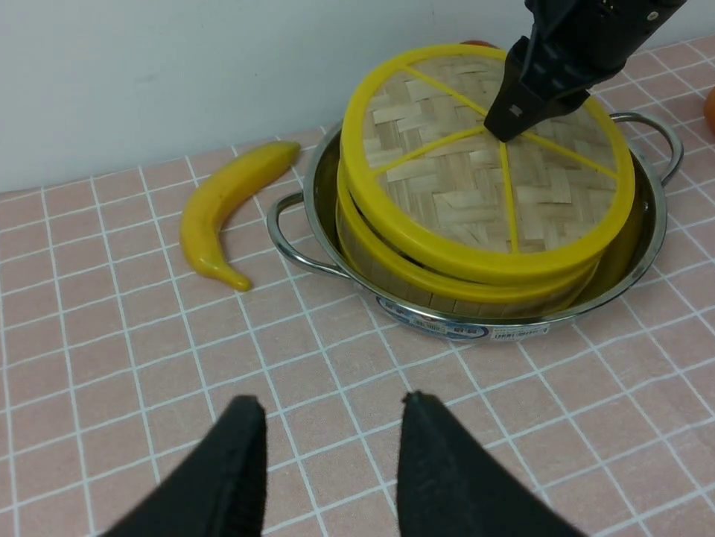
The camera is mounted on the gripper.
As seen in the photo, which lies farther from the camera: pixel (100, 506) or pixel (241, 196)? pixel (241, 196)
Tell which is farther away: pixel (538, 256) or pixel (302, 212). pixel (302, 212)
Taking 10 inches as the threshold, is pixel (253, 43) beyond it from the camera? yes
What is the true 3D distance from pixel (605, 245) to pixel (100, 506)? roughly 15.2 inches
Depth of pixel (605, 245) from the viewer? roughly 18.9 inches
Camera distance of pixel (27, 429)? roughly 18.7 inches
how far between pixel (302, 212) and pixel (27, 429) roughly 11.1 inches
